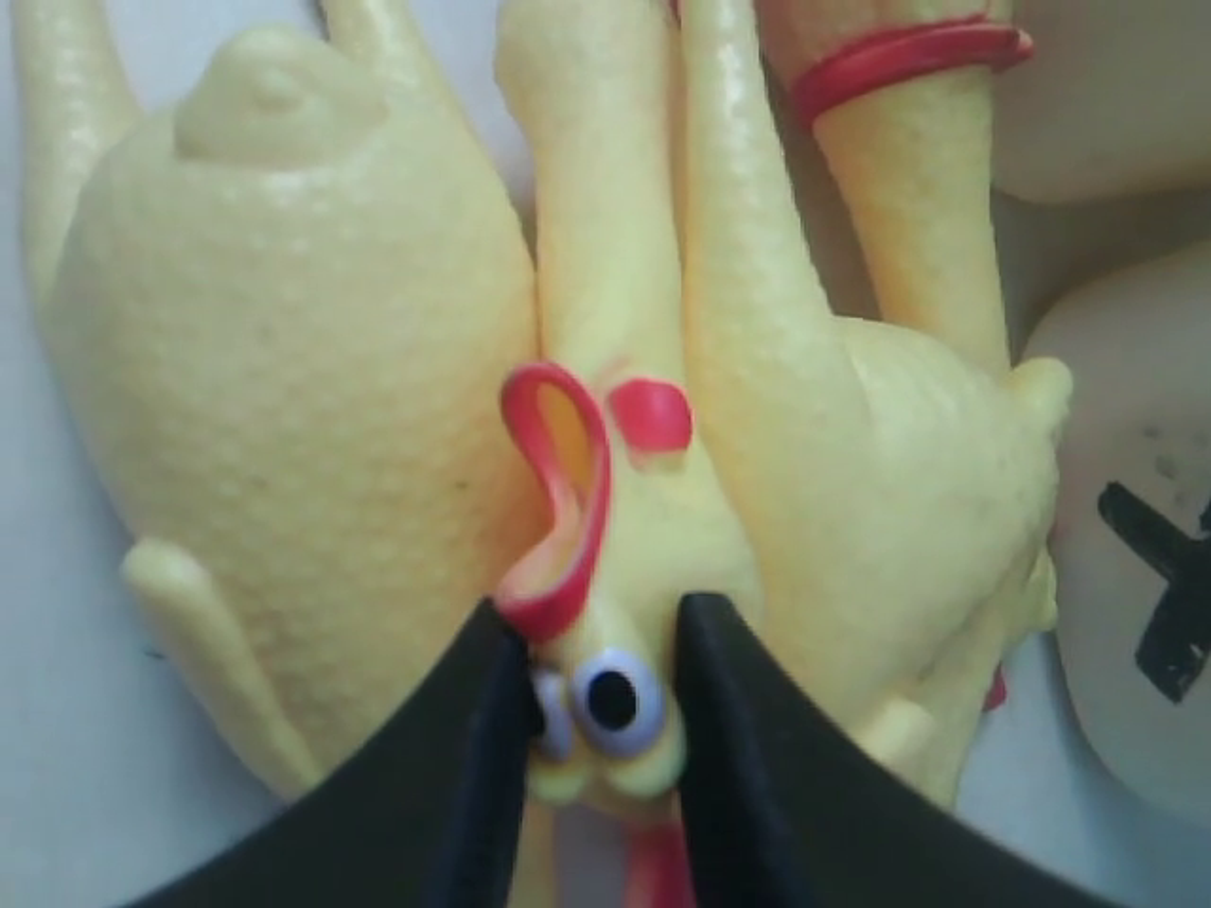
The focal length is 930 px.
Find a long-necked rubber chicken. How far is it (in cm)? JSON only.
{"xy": [313, 349], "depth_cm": 12.5}
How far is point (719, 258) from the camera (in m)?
0.147
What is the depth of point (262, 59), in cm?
12.1
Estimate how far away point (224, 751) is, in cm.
18.2
